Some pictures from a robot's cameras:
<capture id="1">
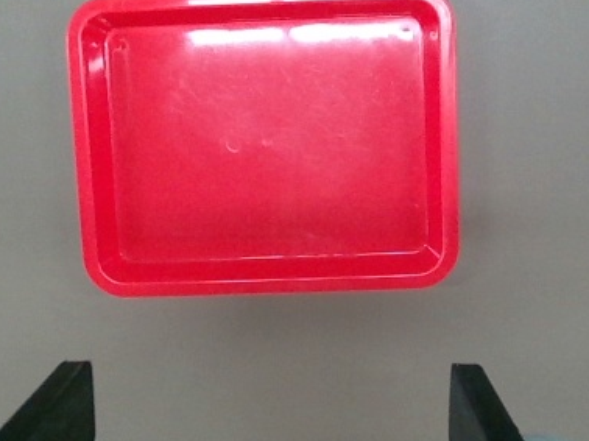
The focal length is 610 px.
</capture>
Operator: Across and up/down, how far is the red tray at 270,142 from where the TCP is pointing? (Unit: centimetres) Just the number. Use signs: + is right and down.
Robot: (-2.9, -3.3)
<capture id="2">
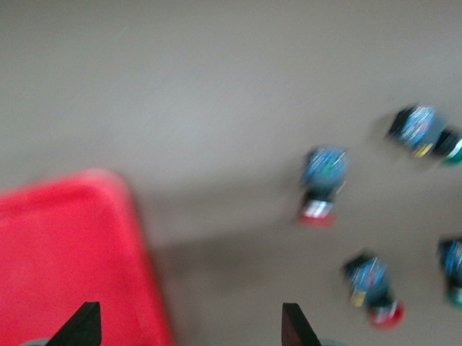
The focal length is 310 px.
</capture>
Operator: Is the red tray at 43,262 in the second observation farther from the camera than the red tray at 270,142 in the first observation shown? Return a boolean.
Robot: False
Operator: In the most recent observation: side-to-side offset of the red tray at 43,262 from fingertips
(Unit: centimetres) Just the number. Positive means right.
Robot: -18.1
